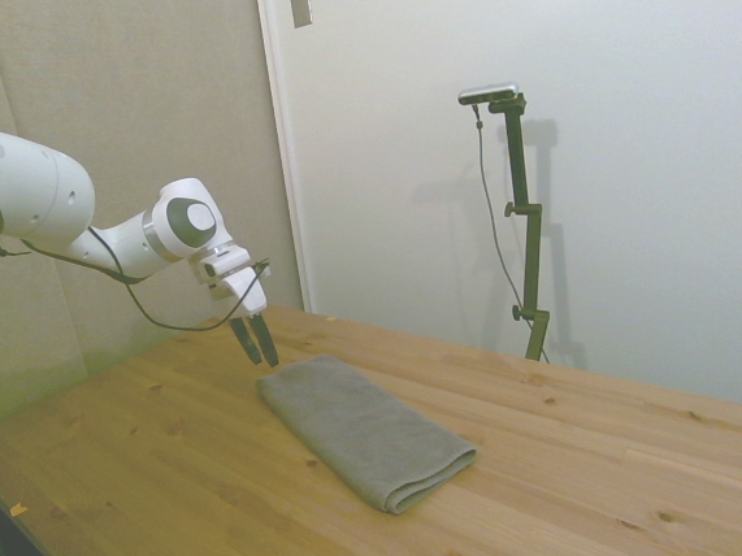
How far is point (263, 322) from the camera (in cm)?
85.8
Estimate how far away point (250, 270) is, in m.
0.83
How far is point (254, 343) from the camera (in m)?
0.95
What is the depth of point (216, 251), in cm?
86.0
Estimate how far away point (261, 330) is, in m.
0.86
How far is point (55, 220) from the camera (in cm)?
57.0
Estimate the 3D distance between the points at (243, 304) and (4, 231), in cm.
35.5
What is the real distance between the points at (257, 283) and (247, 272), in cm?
2.5
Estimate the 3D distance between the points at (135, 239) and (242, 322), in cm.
26.2
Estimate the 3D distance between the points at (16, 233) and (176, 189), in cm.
30.5
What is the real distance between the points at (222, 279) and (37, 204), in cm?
32.8
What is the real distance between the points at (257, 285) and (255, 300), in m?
0.03
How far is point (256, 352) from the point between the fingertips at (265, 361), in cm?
4.3
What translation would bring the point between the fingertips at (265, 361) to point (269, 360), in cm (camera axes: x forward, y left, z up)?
-4.6, -1.2, 1.3
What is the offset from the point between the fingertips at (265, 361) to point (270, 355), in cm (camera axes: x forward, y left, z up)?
-4.5, -1.4, 2.1
